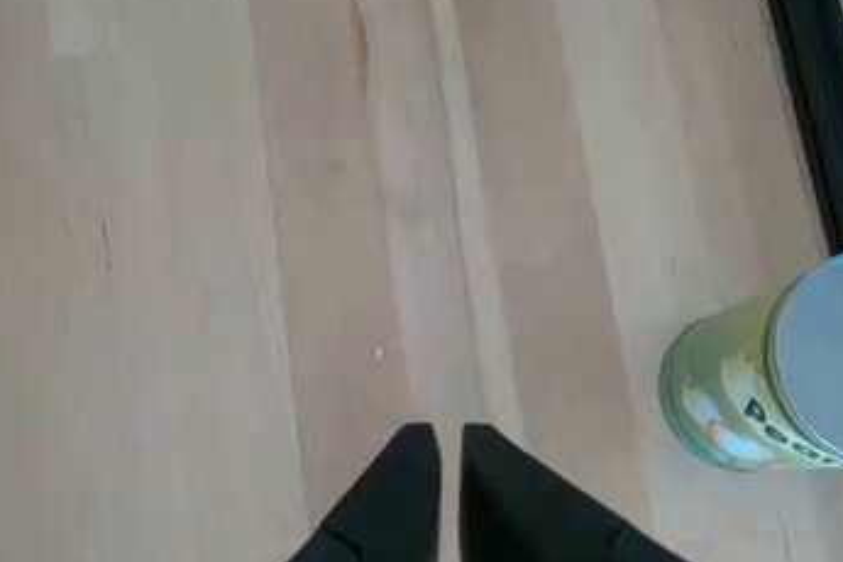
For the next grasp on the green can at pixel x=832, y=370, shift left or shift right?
Right

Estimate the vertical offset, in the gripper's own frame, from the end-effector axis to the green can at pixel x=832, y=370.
Down 3.8cm

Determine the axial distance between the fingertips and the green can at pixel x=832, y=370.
12.9cm

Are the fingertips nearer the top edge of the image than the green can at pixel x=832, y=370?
No

